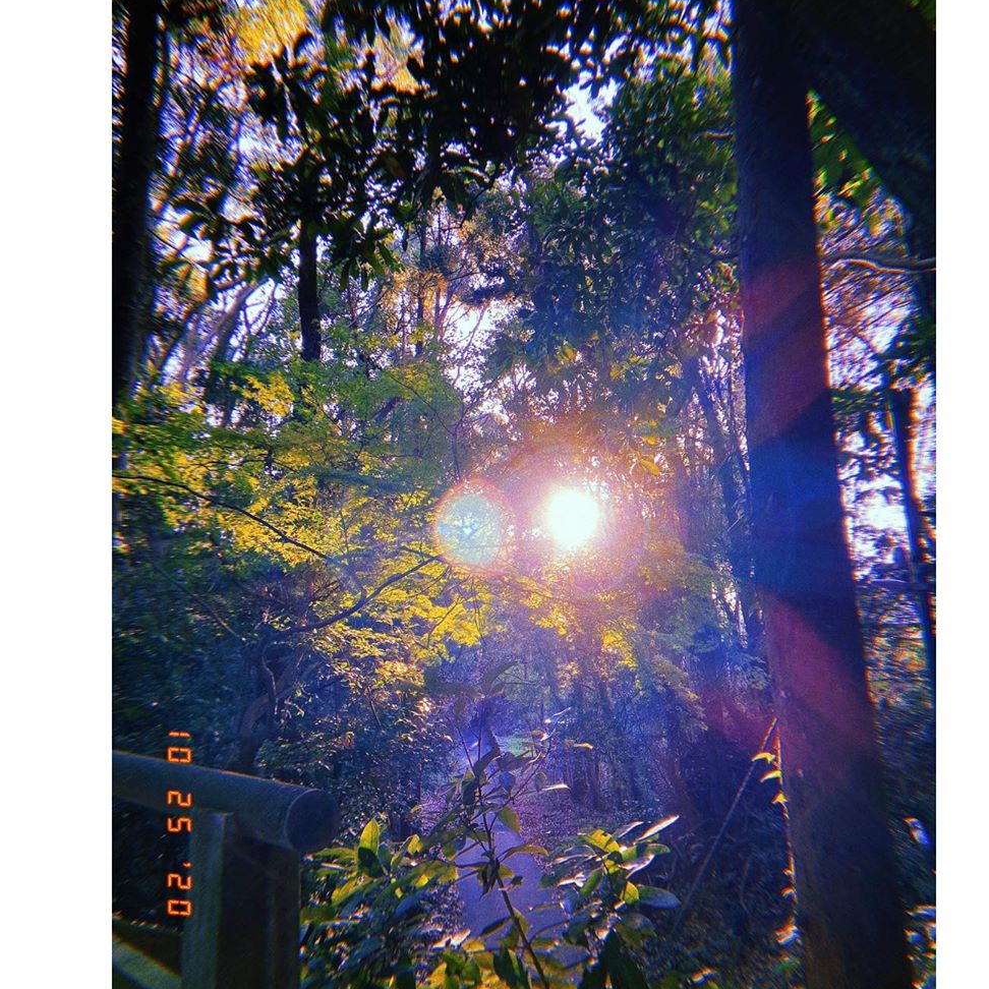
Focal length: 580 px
> Estimate depth: the handrail. Give it in centimeters.
About 112.2 centimetres.
